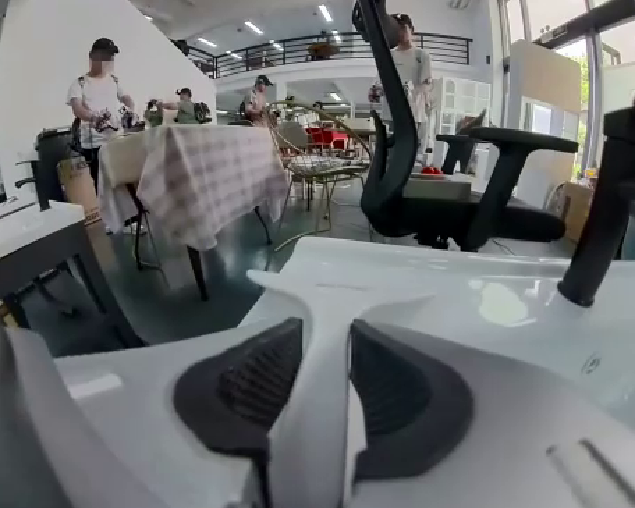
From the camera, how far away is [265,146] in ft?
3.018

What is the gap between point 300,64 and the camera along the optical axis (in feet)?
12.976

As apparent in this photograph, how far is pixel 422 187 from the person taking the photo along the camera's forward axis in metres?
0.467

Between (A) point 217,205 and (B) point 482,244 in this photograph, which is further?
(A) point 217,205

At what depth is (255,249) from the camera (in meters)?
1.203

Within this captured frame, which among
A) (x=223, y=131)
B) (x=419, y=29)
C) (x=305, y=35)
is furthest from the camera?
(x=305, y=35)

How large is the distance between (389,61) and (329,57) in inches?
228.49

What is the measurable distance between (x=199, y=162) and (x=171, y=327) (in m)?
0.608

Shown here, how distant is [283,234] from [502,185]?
121.2cm

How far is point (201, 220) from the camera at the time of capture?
0.636m

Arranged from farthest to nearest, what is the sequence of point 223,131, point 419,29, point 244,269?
point 419,29
point 244,269
point 223,131

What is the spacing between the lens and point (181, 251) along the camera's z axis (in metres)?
1.163

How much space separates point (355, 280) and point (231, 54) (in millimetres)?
7119

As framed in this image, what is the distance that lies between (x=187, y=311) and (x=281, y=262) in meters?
0.504

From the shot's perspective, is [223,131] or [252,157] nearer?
[223,131]

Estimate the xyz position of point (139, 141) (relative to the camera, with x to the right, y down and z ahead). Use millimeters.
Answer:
(-603, -347, 517)

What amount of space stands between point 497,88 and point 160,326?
18.714ft

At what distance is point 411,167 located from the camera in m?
0.428

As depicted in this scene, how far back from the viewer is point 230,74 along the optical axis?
14.100 feet

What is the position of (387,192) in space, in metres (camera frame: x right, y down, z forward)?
(0.171, -0.146, 0.476)

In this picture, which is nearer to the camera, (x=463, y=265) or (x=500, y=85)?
(x=463, y=265)

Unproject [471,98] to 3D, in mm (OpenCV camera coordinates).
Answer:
(2775, -2680, 2540)

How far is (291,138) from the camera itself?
173.0 cm
